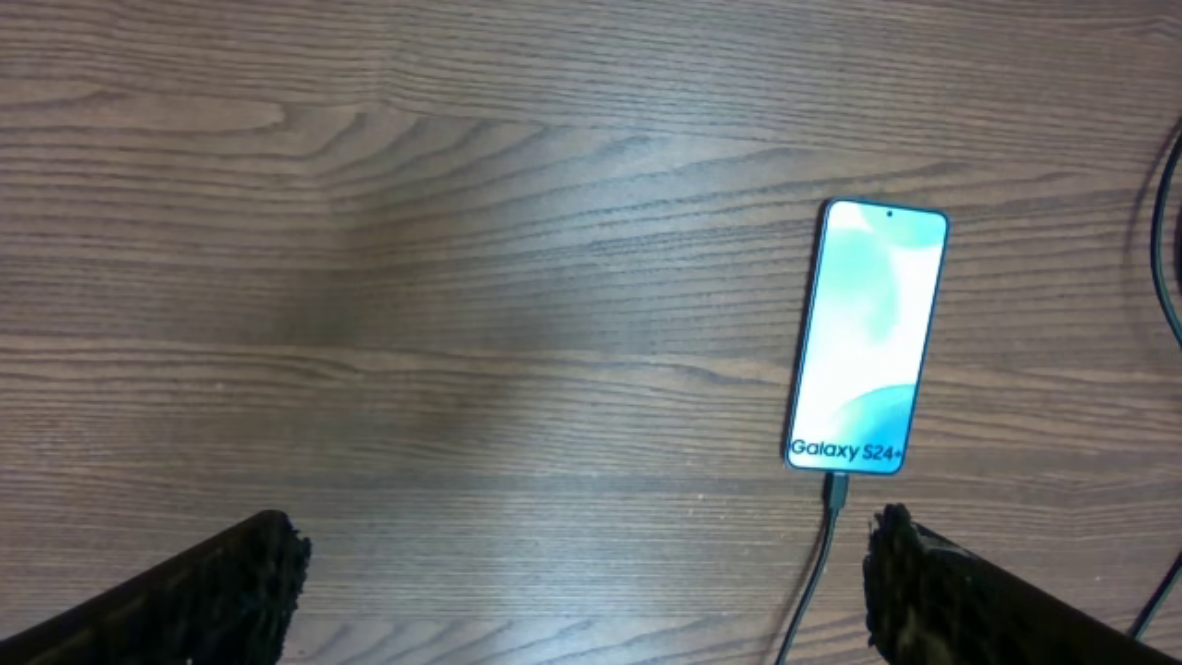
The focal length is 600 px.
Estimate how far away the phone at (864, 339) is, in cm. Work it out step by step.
Real size ~ 15.4 cm
Edge pixels: (842, 469), (888, 206)
Size in the image = sqrt((888 - 842)**2 + (469 - 206)**2) = 267 px
Depth = focal length * real size / size in the image = 600 * 15.4 / 267 = 34.6 cm
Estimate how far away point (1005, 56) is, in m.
0.339
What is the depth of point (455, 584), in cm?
34.8
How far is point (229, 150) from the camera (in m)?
0.299
